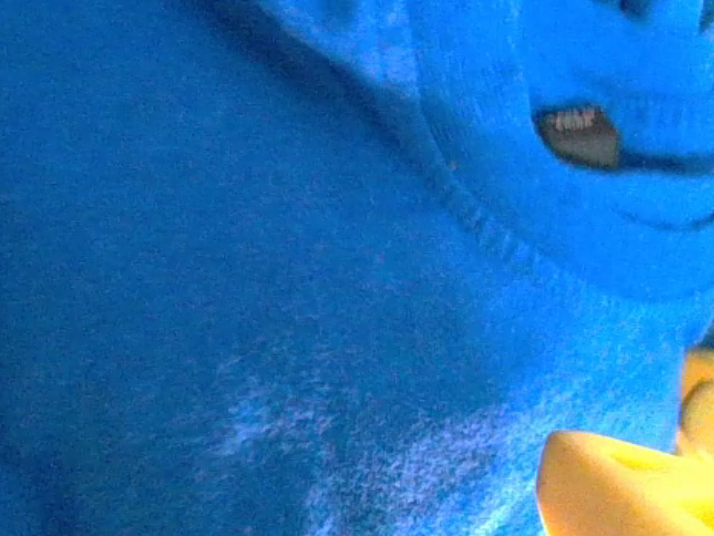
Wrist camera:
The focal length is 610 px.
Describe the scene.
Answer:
A close-up of blue, fuzzy fabric fills most of the view, with a curved ribbed band and folds toward the upper right. A small dark gap shows between the folds. Yellow-orange gripper parts are at the lower right edge.
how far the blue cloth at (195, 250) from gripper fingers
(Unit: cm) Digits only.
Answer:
3.7
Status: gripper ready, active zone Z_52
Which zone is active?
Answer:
The active zone is Z_52.
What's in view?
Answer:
There is a blue piece of fabric and part of a yellow-orange gripper.
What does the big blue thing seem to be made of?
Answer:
Soft, fuzzy fabric
